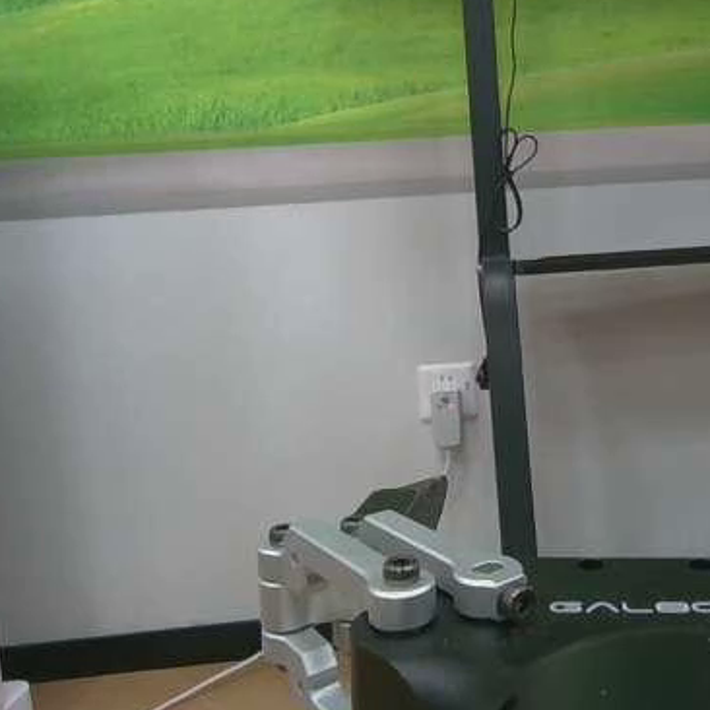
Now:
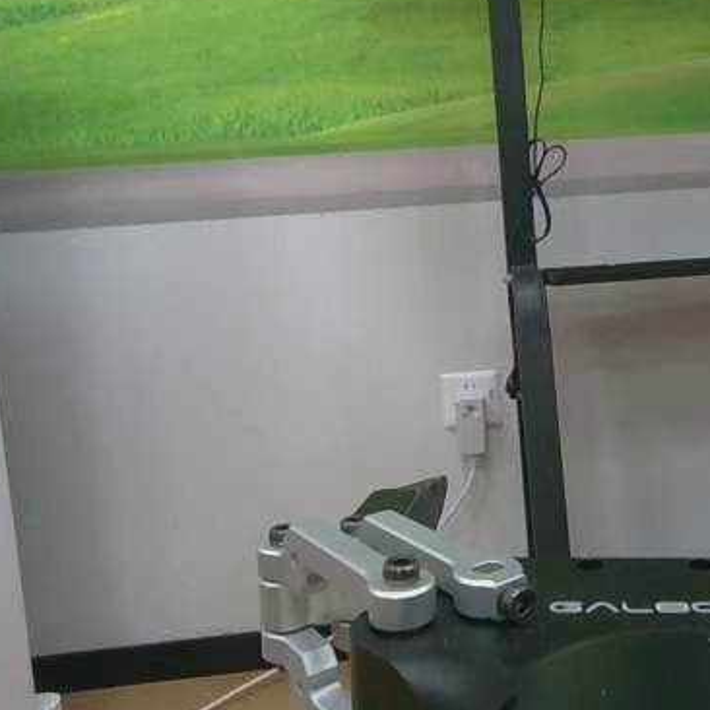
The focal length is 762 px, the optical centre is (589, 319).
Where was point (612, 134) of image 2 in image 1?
[588, 126]
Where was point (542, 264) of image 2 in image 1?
[514, 255]
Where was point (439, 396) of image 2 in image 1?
[415, 389]
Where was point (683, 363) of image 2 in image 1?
[660, 357]
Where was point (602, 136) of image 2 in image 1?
[579, 128]
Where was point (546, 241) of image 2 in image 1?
[517, 232]
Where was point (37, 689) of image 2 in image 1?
[5, 677]
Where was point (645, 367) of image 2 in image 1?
[621, 360]
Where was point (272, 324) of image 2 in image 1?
[247, 315]
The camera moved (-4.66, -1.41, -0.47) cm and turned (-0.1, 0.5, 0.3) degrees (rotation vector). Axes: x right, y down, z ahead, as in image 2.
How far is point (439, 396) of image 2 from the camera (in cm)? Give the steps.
Match in image 1: (415, 389)
Lens distortion: small
Without the rotation = (415, 389) rotated by (0.1, -0.5, -0.3) degrees = (408, 389)
Parallax in x = 408 - 439 = -31 px
Pixels from centre = 408 - 589 = -181 px
Depth = (focal length · move right - pixels from centre · move ahead) / parallax = (762 · (-4.66) - (-181) · (-0.47)) / (-31) = (-3550.92 - 85.07) / (-31) = -3635.99 / (-31) = 117.3 cm
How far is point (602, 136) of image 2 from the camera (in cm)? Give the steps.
Match in image 1: (579, 128)
Lens distortion: small
Without the rotation = (579, 128) rotated by (0.1, -0.5, -0.3) degrees = (571, 127)
Parallax in x = 571 - 602 = -31 px
Pixels from centre = 571 - 589 = -18 px
Depth = (focal length · move right - pixels from centre · move ahead) / parallax = (762 · (-4.66) - (-18) · (-0.47)) / (-31) = (-3550.92 - 8.46) / (-31) = -3559.38 / (-31) = 114.8 cm
